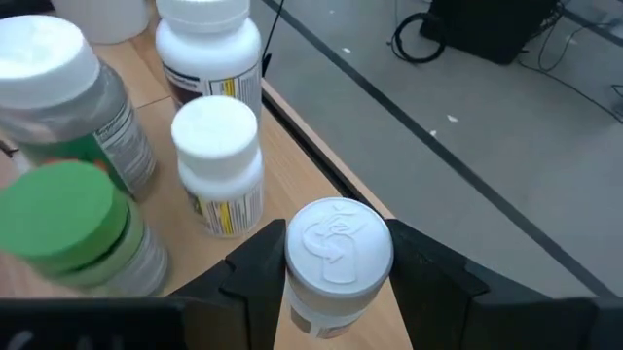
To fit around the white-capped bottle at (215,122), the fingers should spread 5 centimeters.
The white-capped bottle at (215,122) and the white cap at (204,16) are 6 centimeters apart.
